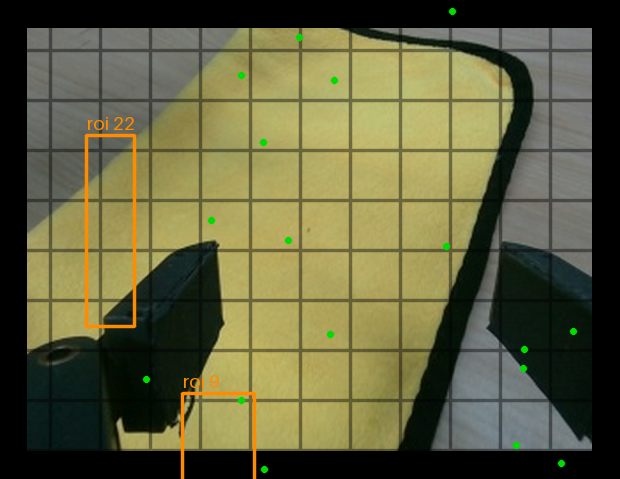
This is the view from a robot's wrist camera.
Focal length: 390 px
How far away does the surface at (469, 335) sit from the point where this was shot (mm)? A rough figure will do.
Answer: 154 mm from the camera.
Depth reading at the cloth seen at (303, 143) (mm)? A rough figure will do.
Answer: 222 mm from the camera.
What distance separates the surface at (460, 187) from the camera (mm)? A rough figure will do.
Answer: The depth is 191 mm.
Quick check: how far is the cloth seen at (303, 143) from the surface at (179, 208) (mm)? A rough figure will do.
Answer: I get 78 mm.
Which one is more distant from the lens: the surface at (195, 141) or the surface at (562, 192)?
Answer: The surface at (195, 141) is further away.
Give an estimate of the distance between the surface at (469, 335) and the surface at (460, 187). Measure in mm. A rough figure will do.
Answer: About 76 mm.
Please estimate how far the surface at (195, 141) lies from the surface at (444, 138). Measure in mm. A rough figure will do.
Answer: Roughly 145 mm.
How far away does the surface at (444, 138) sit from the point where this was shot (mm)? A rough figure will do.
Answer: Close to 209 mm.
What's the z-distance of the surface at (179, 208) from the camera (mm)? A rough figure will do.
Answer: Roughly 211 mm from the viewpoint.
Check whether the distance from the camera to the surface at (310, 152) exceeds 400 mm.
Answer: No
